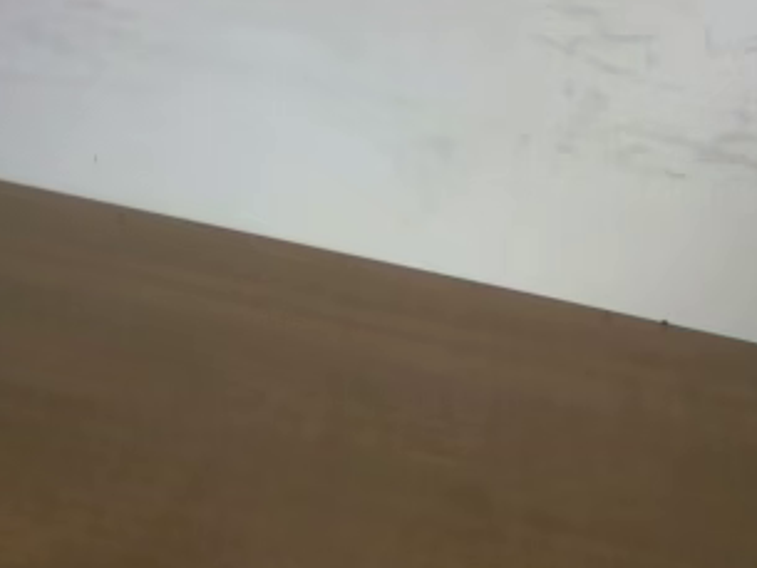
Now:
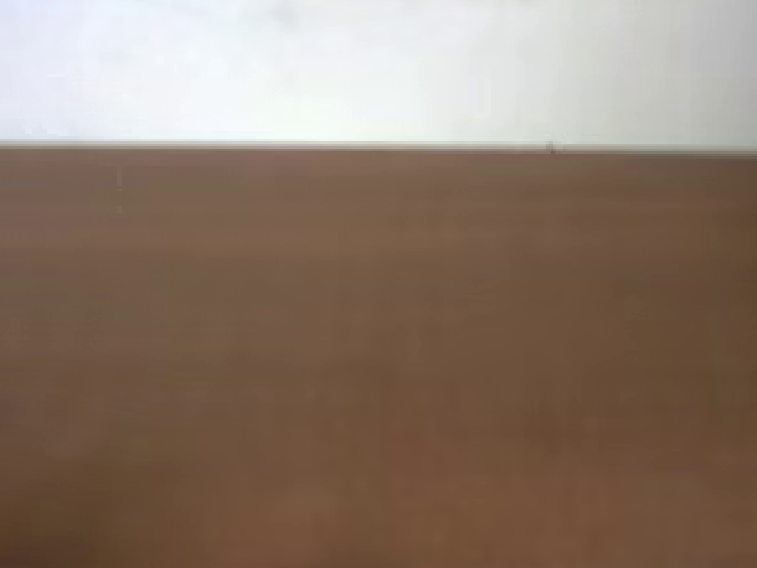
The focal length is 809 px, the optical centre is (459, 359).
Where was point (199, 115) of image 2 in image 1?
[335, 223]
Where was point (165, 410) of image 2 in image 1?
[243, 484]
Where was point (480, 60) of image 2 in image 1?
[613, 226]
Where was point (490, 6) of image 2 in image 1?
[634, 178]
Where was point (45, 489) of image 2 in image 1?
[107, 534]
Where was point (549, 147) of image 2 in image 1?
[663, 323]
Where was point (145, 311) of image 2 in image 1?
[244, 386]
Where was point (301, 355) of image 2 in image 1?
[390, 462]
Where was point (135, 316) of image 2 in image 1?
[234, 388]
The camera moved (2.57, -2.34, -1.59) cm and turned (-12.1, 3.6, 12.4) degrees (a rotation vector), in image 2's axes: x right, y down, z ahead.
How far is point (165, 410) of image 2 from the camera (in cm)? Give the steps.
Same point in image 1: (243, 484)
Lens distortion: small
Corrected for the turn = (243, 484) rotated by (12.1, -3.6, -12.4) degrees = (206, 363)
Shift in y = 363 - 410 = -47 px
Pixels from centre = 363 - 359 = 4 px
Depth = (focal length · move down - pixels from centre · move ahead) / shift = (809 · (-2.34) - 4 · (-1.59)) / (-47) = (-1893.06 - (-6.36)) / (-47) = -1886.7 / (-47) = 40.1 cm
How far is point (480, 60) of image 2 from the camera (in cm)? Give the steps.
Same point in image 1: (613, 226)
Lens distortion: small
Corrected for the turn = (613, 226) rotated by (12.1, -3.6, -12.4) degrees = (516, 18)
Shift in y = 18 - 60 = -42 px
Pixels from centre = 18 - 359 = -341 px
Depth = (focal length · move down - pixels from centre · move ahead) / shift = (809 · (-2.34) - (-341) · (-1.59)) / (-42) = (-1893.06 - 542.19) / (-42) = -2435.25 / (-42) = 58.0 cm
